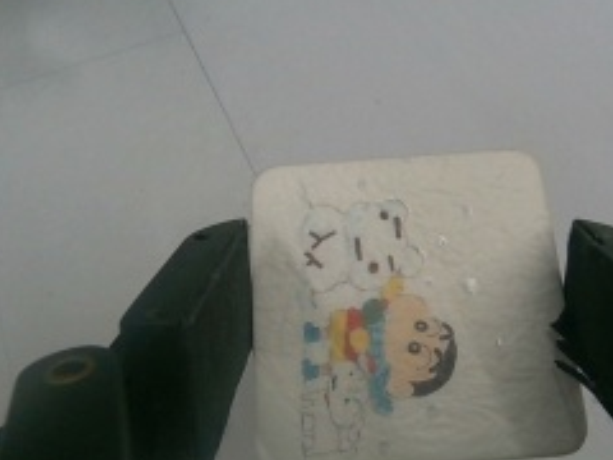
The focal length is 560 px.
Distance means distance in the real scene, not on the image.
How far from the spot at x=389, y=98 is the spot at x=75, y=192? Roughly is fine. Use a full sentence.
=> The real-world distance between the spot at x=75, y=192 and the spot at x=389, y=98 is approximately 12 centimeters.
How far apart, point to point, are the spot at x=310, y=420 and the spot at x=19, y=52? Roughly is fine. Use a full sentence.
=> The actual distance between the spot at x=310, y=420 and the spot at x=19, y=52 is close to 22 centimeters.
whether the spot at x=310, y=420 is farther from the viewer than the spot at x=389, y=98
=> No.
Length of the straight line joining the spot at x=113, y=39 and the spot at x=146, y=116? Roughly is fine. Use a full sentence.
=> The spot at x=146, y=116 lies at a distance from the spot at x=113, y=39 of about 5 centimeters.
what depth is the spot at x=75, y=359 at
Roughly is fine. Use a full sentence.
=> The spot at x=75, y=359 appears at a camera distance of 7 centimeters.
